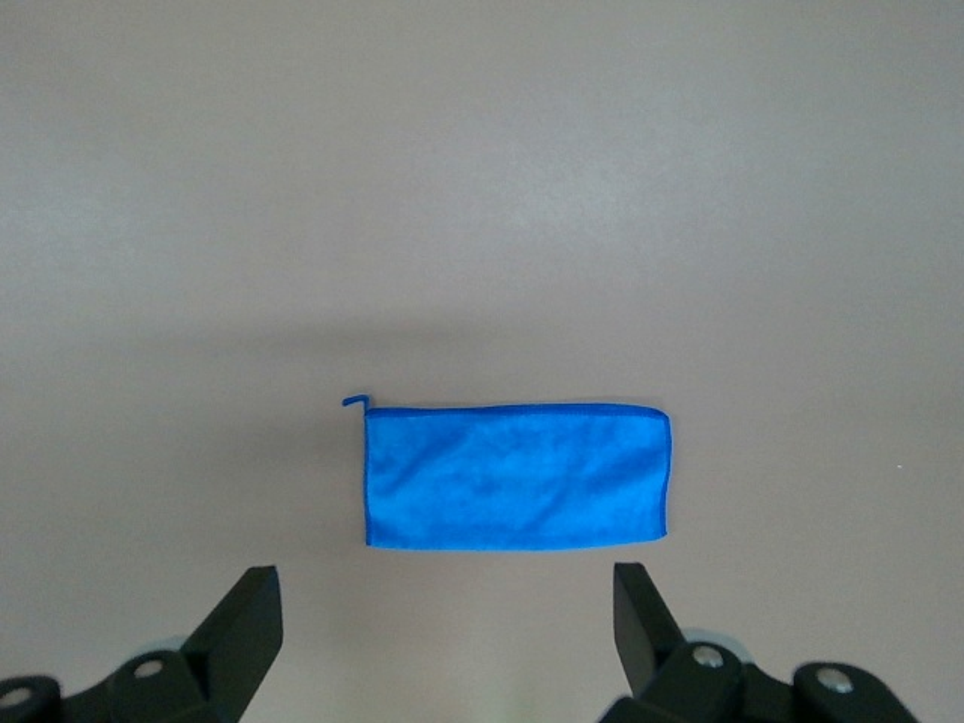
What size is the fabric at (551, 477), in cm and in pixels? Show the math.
Real size ≈ 29.9 cm
Endpoints: (364, 472), (667, 481)
Size in the image = √((667 − 364)² + (481 − 472)²) = 303 px
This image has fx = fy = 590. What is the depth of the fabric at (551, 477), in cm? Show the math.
Depth = focal length × real size / size in the image = 590 × 29.9 / 303 = 58.2 cm
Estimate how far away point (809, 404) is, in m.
0.56
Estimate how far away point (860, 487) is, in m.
0.57
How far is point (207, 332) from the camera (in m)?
0.56
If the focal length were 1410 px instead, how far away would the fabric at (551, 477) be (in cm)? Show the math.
Depth = focal length × real size / size in the image = 1410 × 29.9 / 303 = 139.1 cm
